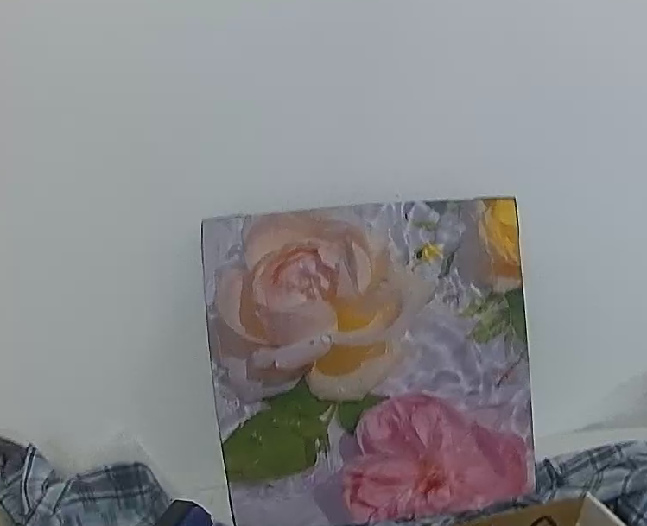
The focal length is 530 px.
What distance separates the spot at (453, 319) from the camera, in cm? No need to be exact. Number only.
48

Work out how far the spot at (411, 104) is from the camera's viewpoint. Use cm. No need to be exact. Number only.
52

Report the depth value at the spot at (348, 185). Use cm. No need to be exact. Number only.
53

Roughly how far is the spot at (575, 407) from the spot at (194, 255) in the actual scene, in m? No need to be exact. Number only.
0.48

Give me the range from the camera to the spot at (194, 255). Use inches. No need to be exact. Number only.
21

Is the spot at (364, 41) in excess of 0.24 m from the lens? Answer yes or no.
yes

